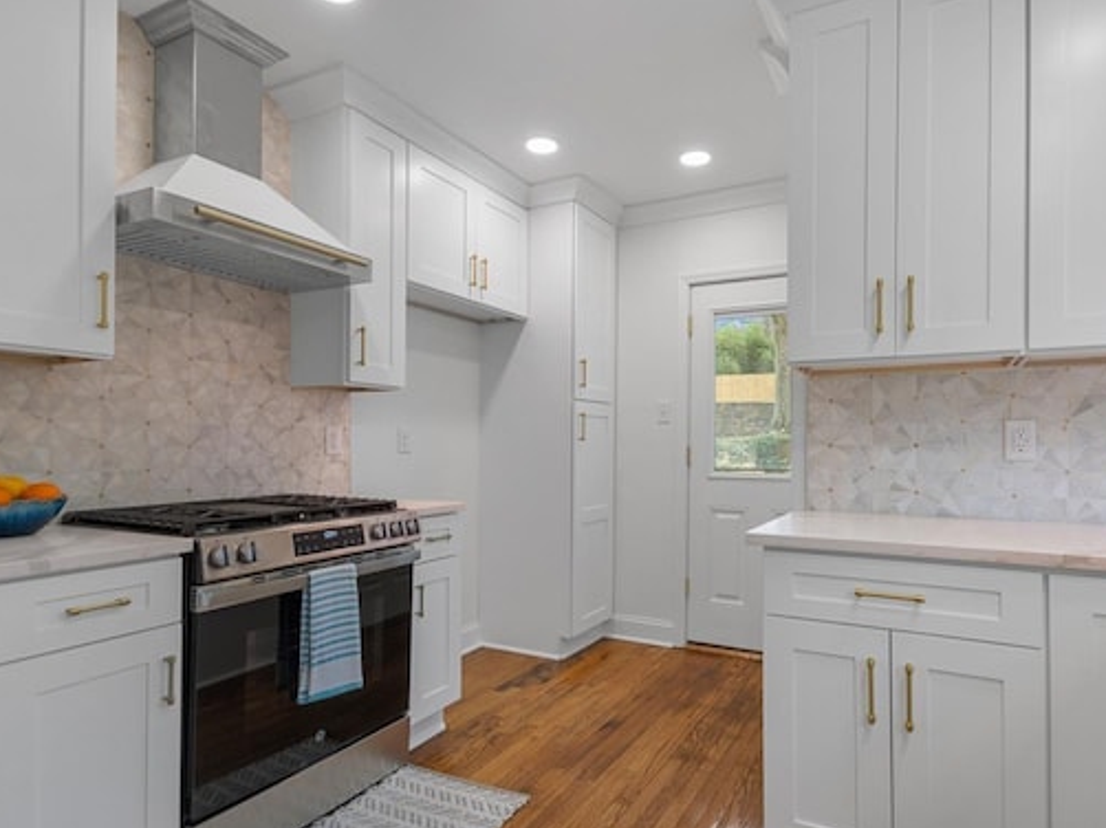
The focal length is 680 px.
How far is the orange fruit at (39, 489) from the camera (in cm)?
175.1
